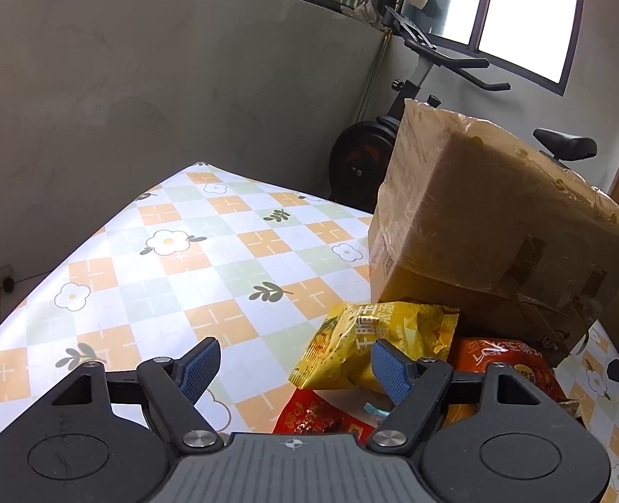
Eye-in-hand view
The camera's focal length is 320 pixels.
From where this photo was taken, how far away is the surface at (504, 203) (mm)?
234 mm
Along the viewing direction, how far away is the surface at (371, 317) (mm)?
249 mm
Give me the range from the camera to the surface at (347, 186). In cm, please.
144.6 cm
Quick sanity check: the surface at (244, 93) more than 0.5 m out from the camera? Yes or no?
yes
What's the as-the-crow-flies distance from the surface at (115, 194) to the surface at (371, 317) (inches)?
40.6 in
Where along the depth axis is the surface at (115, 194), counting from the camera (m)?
0.953 m
